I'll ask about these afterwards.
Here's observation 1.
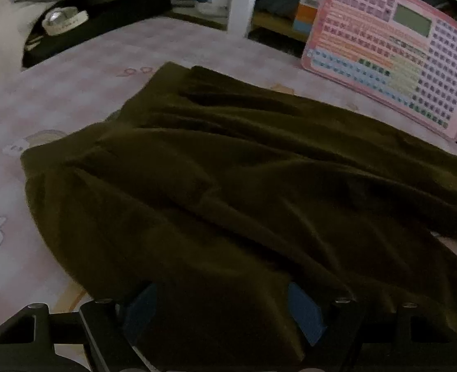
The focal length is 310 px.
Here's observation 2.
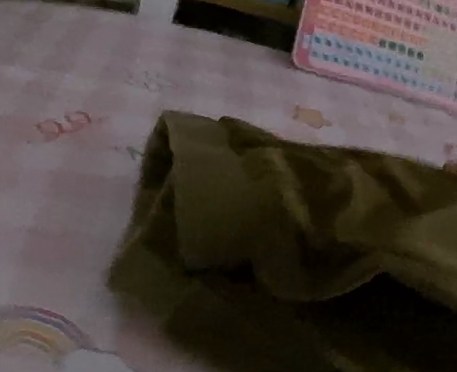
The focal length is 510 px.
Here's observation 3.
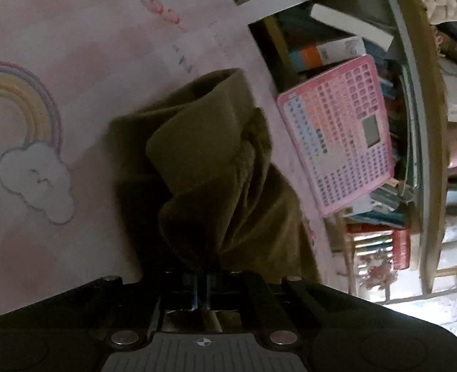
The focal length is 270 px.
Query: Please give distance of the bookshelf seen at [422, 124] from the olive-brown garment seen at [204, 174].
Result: Roughly 24.9 inches.
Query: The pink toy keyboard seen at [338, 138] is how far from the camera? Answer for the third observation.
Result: Roughly 19.4 inches.
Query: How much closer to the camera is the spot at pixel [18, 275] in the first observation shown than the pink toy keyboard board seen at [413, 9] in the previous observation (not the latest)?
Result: 13.5 inches.
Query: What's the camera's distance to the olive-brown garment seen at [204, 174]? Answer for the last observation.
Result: Roughly 5.5 inches.
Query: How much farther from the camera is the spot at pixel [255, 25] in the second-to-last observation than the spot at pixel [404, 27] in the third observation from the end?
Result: 7.9 inches.
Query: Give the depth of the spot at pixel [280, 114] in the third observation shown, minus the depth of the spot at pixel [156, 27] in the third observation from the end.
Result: -3.4 inches.
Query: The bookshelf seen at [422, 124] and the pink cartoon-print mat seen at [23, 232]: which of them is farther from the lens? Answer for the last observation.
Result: The bookshelf.
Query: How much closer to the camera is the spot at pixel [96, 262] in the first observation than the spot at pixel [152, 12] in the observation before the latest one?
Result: 13.7 inches.
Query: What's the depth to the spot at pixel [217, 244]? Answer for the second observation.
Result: Roughly 8.2 inches.
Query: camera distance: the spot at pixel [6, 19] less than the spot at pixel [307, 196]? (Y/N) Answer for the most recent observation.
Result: Y.
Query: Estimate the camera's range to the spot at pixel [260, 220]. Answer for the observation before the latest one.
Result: Roughly 8.3 inches.
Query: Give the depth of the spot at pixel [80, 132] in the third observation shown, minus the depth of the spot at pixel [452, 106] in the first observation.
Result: -11.7 inches.
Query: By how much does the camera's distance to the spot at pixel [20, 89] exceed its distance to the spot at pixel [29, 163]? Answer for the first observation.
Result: Roughly 4.9 inches.
